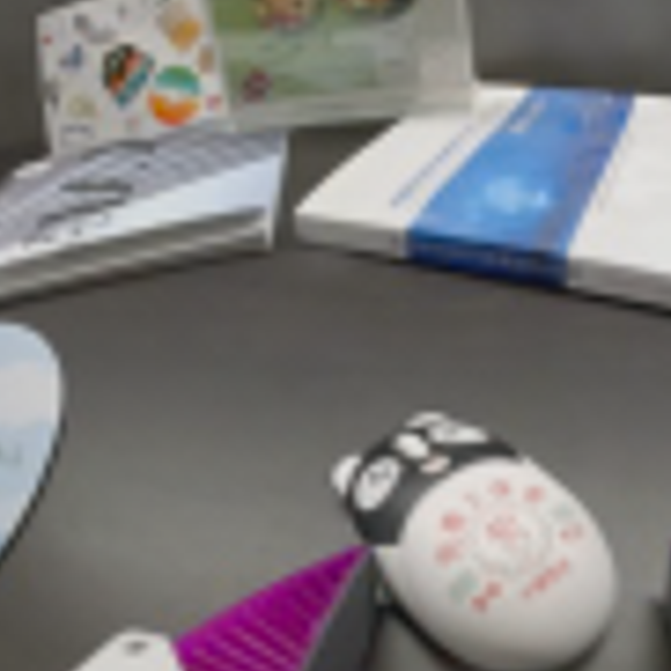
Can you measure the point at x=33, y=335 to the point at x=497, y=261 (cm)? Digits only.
27.0
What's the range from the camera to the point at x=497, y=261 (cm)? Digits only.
31.1
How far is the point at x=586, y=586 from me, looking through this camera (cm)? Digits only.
15.8
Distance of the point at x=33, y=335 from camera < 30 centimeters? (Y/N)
N
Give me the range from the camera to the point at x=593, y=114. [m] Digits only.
0.405
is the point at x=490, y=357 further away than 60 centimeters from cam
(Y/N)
N
